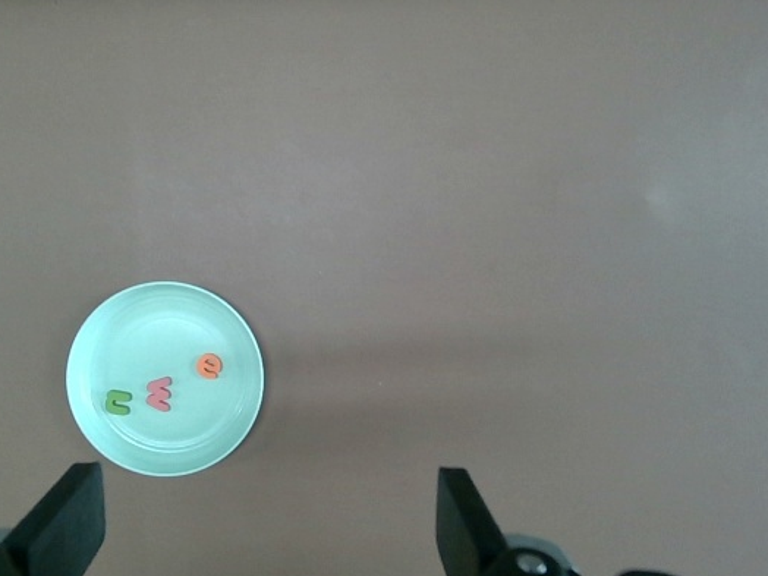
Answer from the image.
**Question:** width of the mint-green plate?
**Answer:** 7.8 inches.

